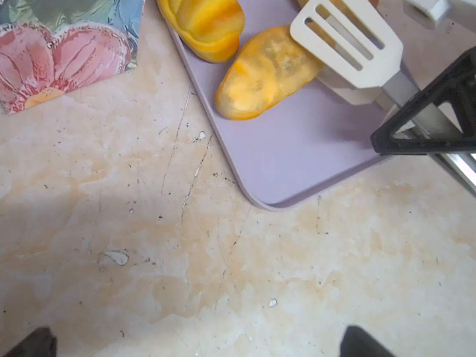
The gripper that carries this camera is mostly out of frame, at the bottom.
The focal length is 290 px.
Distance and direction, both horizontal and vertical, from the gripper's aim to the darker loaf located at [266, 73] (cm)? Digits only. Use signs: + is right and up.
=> (6.3, 4.9)
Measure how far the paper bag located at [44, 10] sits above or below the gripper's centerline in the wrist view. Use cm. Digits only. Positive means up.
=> 9.2
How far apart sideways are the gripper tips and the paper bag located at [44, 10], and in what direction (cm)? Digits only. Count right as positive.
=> -7.9
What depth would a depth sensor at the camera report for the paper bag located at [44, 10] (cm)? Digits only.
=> 15.5
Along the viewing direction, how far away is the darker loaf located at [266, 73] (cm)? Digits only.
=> 25.3
